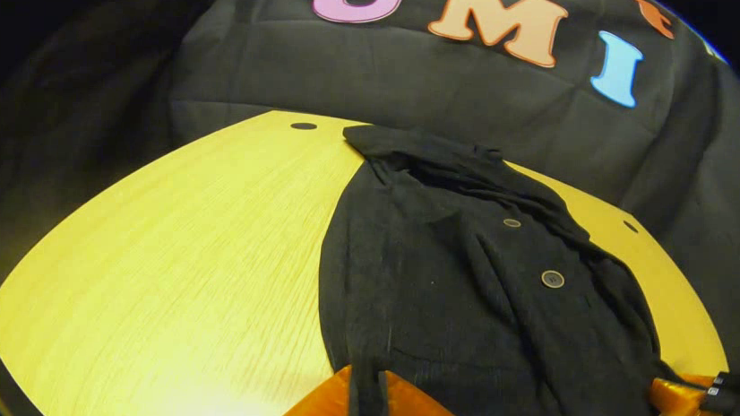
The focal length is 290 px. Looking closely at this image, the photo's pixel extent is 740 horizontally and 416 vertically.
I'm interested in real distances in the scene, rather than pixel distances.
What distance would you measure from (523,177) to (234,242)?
0.38m

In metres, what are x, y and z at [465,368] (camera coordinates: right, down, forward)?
(0.056, 0.103, 0.132)

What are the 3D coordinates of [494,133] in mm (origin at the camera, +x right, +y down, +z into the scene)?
(330, -241, 694)

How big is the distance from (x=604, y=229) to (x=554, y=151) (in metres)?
0.34

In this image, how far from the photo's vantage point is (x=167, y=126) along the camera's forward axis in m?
0.73

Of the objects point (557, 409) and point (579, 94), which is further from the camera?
point (579, 94)

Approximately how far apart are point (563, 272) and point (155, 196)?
430mm

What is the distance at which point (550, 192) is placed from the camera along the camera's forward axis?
0.35 m

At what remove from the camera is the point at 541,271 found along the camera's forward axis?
0.729ft

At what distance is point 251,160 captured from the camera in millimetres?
349

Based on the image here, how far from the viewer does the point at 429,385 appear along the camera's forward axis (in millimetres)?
120

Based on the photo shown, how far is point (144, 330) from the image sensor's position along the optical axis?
115 mm

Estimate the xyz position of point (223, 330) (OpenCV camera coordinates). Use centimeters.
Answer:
(-8.6, 7.6, 13.3)

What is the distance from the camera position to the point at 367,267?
0.20 m

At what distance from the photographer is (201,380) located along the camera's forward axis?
0.10 m

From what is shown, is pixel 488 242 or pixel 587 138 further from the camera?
pixel 587 138

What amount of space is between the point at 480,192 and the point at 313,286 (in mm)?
248

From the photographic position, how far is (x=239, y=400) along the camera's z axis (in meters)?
0.10

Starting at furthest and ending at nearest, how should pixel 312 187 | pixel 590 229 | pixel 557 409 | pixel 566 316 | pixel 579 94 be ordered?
1. pixel 579 94
2. pixel 590 229
3. pixel 312 187
4. pixel 566 316
5. pixel 557 409

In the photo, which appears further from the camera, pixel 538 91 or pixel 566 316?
pixel 538 91

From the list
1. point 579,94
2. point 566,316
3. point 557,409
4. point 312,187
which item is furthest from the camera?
point 579,94

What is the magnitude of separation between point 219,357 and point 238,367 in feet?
0.04

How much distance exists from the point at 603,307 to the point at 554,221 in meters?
0.15
